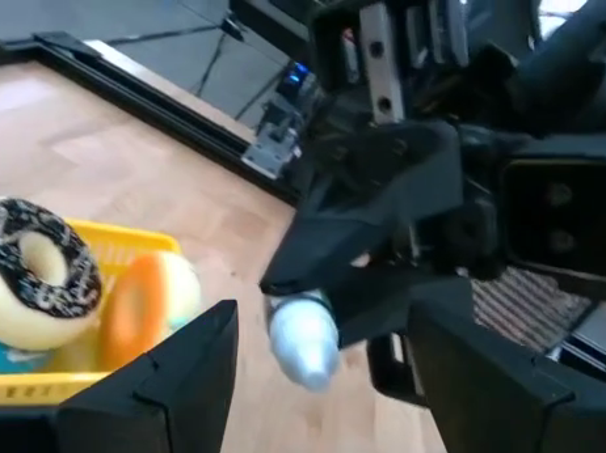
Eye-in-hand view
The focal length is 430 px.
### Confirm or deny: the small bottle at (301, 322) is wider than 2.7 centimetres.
No.

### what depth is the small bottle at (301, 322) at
11 centimetres.

